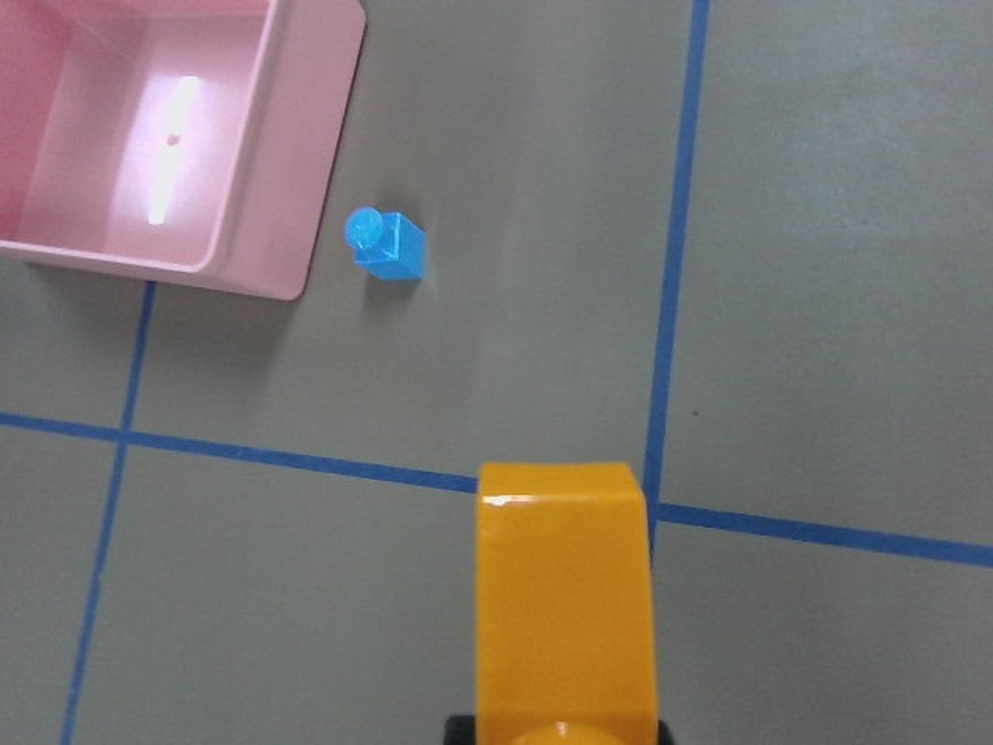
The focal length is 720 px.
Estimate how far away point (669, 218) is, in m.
0.430
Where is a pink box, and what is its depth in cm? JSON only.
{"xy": [171, 128], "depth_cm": 57.3}
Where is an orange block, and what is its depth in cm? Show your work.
Position in the image: (563, 582)
Endpoints: (477, 604), (650, 604)
Apparent span = 650 - 477 = 173 px
Physical span ≈ 3.1 cm
Depth = focal length · physical span / apparent span = 720 · 3.1 / 173 = 12.9 cm
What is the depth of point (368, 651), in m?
0.446
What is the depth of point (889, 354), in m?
0.377
